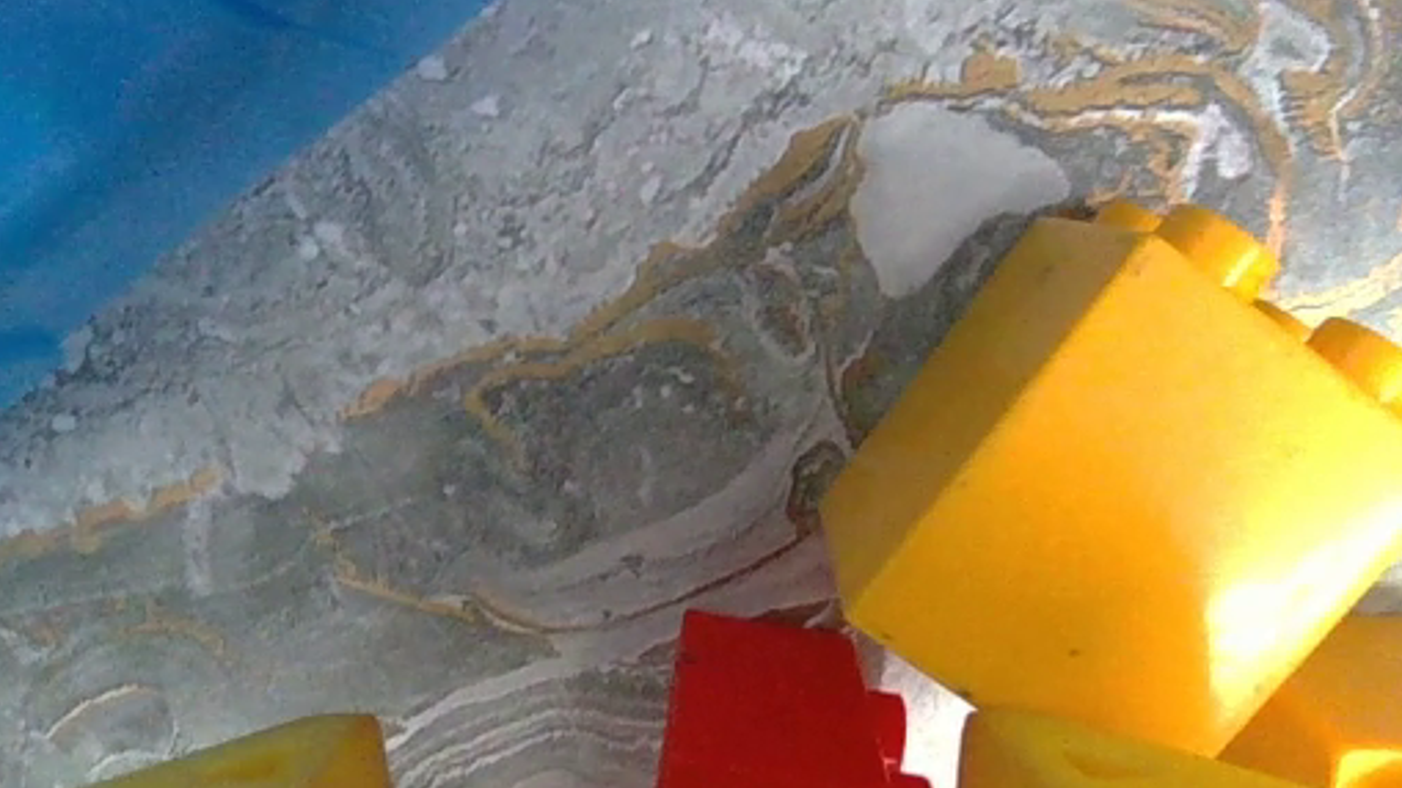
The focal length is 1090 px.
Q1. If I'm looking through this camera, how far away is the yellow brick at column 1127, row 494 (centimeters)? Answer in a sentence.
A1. Seen from the camera, the yellow brick at column 1127, row 494 lies at a depth of 9 centimeters.

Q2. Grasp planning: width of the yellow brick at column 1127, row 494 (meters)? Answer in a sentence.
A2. The physical width of the yellow brick at column 1127, row 494 comes out to 0.04 meters.

